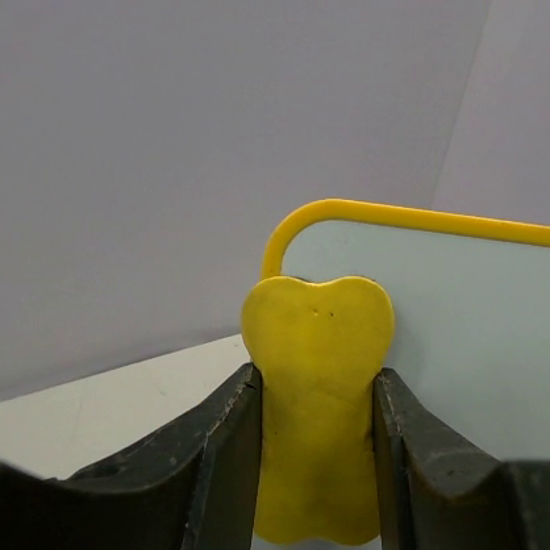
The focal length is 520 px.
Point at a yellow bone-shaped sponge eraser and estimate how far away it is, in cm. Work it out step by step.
Location: (317, 338)
Endpoints: (317, 283), (317, 537)
Apparent size = 537 - 283 = 254 px
Real size ~ 6.8 cm
Distance = focal length * real size / apparent size = 520 * 6.8 / 254 = 13.9 cm
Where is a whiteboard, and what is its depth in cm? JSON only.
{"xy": [549, 351], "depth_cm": 15.1}
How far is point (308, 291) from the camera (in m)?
0.13
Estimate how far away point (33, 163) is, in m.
0.49
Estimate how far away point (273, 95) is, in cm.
59.3
